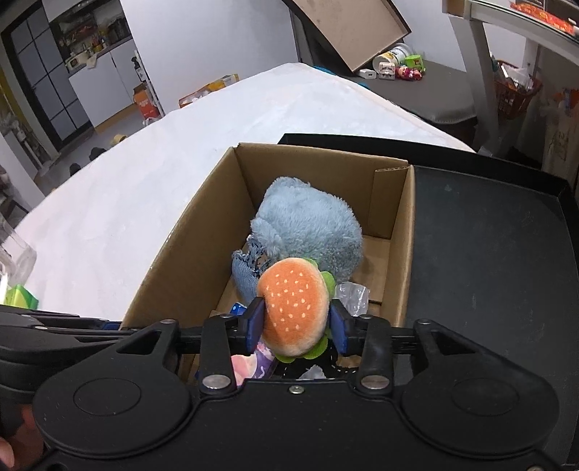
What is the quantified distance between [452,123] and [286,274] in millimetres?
500

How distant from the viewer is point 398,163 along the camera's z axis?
0.624 feet

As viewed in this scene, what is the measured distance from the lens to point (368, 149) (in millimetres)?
327

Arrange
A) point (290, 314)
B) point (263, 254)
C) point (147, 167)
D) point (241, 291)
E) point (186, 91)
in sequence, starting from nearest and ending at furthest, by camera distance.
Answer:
point (290, 314)
point (263, 254)
point (241, 291)
point (147, 167)
point (186, 91)

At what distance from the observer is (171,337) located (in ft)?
0.254

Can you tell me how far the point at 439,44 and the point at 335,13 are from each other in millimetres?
381

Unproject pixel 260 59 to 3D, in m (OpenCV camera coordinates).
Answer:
(-0.221, -1.105, 1.382)

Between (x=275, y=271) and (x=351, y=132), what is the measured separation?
1.075ft

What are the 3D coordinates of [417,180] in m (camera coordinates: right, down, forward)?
(0.149, -0.072, 0.304)

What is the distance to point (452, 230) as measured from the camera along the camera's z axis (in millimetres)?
256

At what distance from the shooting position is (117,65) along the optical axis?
172.2 cm

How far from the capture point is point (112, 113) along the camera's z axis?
2.028 m

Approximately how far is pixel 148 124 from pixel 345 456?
162.4 cm

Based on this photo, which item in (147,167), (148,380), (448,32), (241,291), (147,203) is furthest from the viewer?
(448,32)

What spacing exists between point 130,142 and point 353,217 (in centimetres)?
63.3

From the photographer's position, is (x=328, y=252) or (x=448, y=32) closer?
(x=328, y=252)

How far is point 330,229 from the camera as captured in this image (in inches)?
7.01

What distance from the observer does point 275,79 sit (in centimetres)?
58.8

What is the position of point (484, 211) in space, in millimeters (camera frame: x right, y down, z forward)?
(220, -32, 261)

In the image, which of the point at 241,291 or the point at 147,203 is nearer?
the point at 241,291

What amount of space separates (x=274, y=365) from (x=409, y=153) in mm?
287

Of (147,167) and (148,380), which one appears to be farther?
(147,167)

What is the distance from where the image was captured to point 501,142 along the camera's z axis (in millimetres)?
529
